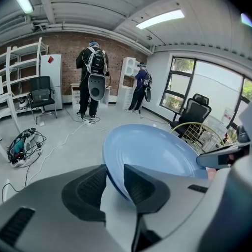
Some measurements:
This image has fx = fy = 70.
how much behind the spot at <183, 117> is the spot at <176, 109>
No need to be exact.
Roughly 130 centimeters
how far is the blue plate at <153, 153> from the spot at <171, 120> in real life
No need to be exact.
Roughly 299 centimeters
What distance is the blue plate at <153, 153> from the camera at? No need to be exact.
Roughly 17 centimeters
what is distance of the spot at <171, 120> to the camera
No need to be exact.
Roughly 266 centimeters
